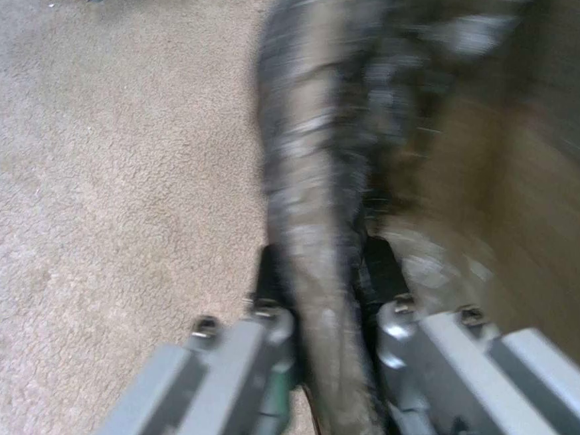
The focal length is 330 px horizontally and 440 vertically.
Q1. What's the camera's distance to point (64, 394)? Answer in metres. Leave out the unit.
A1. 0.266

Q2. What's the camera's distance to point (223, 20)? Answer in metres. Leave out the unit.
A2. 0.421

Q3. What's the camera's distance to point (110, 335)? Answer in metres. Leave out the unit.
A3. 0.286

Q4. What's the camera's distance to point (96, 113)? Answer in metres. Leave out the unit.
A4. 0.357

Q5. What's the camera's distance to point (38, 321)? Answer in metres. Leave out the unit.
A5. 0.282

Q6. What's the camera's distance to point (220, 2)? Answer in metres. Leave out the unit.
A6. 0.431

